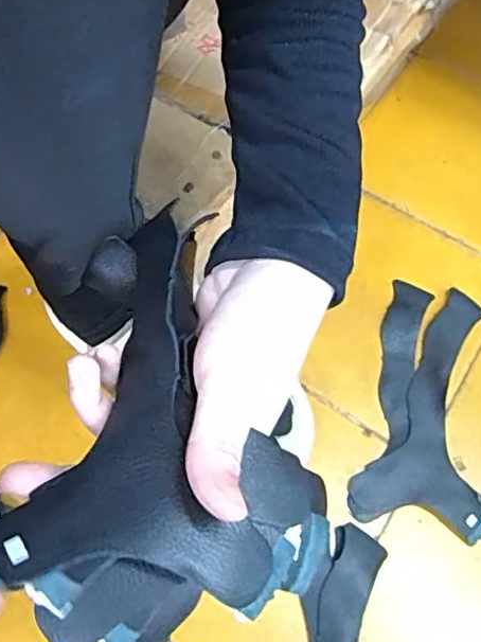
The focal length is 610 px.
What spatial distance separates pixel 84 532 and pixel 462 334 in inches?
15.46

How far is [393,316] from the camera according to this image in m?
0.525

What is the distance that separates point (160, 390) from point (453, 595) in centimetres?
31.0

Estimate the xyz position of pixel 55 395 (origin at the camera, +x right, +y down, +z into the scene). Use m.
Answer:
(-0.143, 0.057, 0.471)

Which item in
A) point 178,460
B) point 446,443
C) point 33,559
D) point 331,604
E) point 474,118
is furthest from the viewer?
point 474,118

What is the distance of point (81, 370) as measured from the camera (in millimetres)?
238

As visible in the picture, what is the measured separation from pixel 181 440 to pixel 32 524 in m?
0.057

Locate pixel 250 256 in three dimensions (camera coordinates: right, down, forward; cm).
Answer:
(0.4, -2.7, 25.8)

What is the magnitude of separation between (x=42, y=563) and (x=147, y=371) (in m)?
0.079

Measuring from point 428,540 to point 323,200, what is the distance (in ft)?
0.988

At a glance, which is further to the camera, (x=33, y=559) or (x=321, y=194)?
(x=321, y=194)

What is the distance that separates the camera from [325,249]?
0.821 ft

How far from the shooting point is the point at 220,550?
20.9cm

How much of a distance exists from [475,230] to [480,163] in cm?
7.3

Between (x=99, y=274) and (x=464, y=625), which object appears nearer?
(x=99, y=274)

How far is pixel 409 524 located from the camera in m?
0.457

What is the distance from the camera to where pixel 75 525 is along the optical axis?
206 millimetres

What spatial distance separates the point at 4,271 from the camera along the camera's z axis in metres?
0.510

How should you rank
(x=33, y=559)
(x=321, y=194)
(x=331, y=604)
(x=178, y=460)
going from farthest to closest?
1. (x=331, y=604)
2. (x=321, y=194)
3. (x=178, y=460)
4. (x=33, y=559)

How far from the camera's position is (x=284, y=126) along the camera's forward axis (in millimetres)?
269

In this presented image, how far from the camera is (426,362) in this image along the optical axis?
0.504 metres

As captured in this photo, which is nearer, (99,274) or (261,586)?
(261,586)

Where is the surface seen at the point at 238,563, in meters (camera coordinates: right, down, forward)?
(-0.001, 0.081, 0.211)
